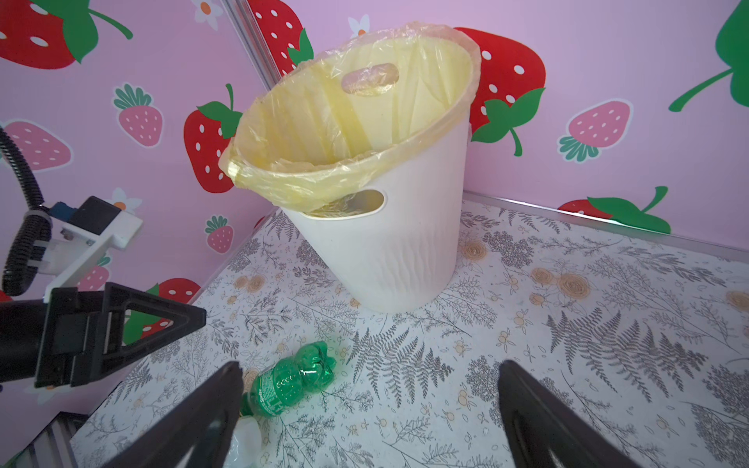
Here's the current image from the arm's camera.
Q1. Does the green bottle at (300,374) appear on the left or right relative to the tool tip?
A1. left

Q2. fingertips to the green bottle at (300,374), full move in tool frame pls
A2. left 9.1cm, then down 23.8cm, then forward 17.3cm

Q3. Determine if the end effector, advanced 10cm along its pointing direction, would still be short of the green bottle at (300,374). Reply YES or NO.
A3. YES

